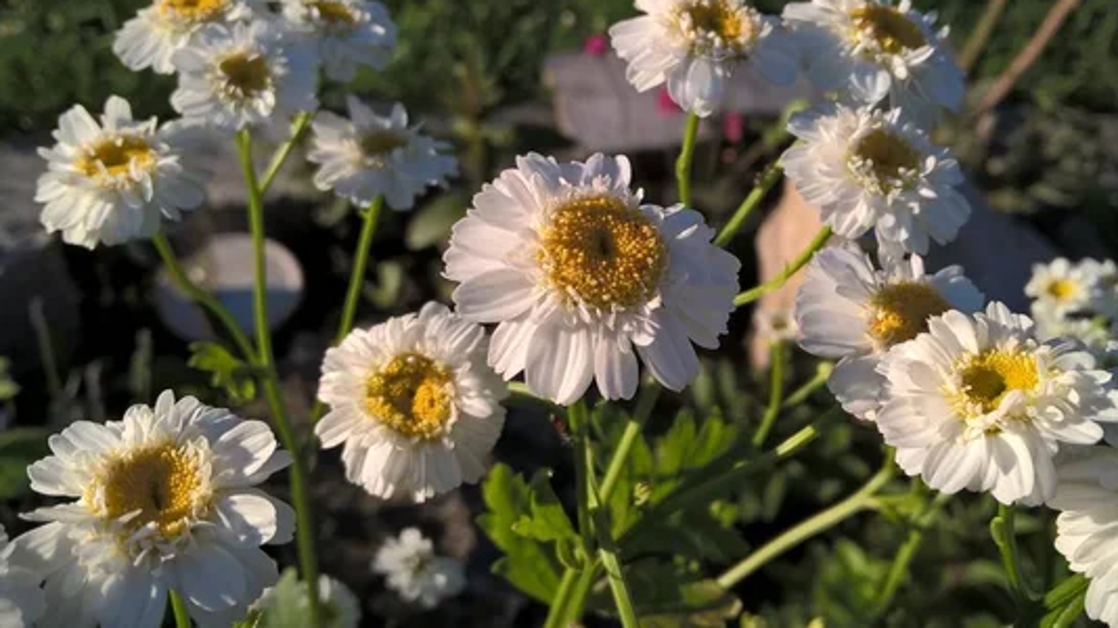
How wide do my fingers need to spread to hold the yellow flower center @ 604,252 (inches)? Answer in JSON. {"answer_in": 0.4}
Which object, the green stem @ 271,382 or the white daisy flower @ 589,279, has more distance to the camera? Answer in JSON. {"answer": "green stem"}
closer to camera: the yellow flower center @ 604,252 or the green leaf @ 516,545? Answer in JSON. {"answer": "yellow flower center"}
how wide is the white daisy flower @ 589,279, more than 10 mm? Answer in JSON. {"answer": true}
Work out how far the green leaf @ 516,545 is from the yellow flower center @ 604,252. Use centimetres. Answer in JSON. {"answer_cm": 5.3}
